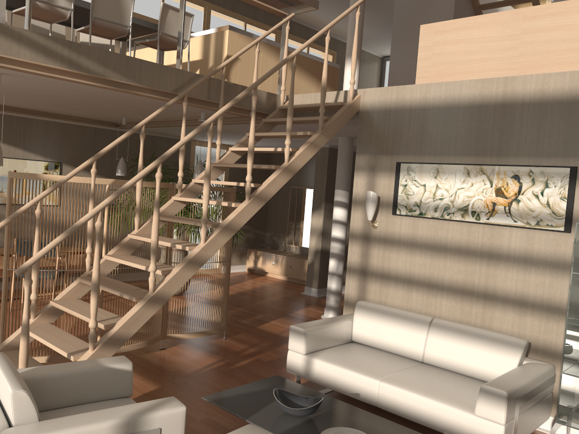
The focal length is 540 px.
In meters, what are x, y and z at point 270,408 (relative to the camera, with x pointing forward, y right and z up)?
(3.37, -0.12, -1.19)

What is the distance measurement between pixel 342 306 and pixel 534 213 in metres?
4.21

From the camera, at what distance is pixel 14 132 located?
7265mm

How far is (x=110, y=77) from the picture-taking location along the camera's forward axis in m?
4.50

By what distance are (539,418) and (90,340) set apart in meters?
3.02

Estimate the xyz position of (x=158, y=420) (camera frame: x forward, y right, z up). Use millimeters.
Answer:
(2545, -617, -958)

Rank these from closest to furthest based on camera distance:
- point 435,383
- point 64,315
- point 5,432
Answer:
point 5,432
point 435,383
point 64,315

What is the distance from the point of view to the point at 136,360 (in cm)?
494

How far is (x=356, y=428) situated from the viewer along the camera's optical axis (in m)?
3.16

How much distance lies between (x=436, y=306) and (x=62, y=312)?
310cm

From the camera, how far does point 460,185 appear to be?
14.9 ft

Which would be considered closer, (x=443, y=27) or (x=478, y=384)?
(x=478, y=384)

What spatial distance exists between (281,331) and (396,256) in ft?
6.52

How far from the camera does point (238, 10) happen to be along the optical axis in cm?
986

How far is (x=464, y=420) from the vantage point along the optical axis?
3.34m

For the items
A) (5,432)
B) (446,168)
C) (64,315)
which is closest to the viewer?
(5,432)

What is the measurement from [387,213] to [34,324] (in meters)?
3.12

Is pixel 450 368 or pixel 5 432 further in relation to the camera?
pixel 450 368

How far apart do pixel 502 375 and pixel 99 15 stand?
4.81 metres

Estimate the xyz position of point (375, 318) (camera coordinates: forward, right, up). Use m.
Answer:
(4.57, 0.73, -0.86)

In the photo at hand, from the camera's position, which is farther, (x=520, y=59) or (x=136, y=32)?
(x=136, y=32)

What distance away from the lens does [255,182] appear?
34.7 feet

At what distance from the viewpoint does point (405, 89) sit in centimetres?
493
